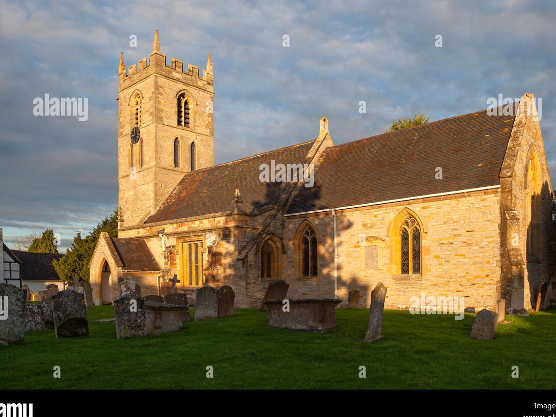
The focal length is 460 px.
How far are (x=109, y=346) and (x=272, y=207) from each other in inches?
542

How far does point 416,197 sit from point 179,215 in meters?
16.0

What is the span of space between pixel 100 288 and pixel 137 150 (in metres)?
11.8

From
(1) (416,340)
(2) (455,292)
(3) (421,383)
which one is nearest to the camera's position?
(3) (421,383)

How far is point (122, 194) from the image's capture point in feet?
120

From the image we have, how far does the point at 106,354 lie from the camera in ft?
34.2

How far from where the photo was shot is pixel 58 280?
50.0 m

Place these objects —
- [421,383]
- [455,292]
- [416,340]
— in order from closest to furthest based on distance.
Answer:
[421,383] → [416,340] → [455,292]

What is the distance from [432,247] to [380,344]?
8926 millimetres

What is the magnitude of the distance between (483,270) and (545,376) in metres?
9.64

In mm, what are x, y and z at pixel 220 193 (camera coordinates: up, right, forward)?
(926, -3597, 28638)

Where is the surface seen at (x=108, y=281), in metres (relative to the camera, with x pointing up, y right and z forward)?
(-4.95, -11.45, 31.38)

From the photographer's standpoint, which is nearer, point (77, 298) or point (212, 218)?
point (77, 298)

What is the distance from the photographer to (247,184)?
28029mm

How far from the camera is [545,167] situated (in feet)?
71.8

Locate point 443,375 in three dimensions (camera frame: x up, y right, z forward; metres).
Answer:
(-3.06, 3.03, 8.42)

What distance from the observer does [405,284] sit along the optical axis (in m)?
19.8

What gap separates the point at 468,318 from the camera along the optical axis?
15901mm

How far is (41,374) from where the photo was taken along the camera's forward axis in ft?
28.3

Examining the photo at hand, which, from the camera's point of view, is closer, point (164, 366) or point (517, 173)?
point (164, 366)

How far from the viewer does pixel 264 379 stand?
8.22 m

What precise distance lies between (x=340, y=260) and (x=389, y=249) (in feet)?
8.70

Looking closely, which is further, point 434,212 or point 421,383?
point 434,212
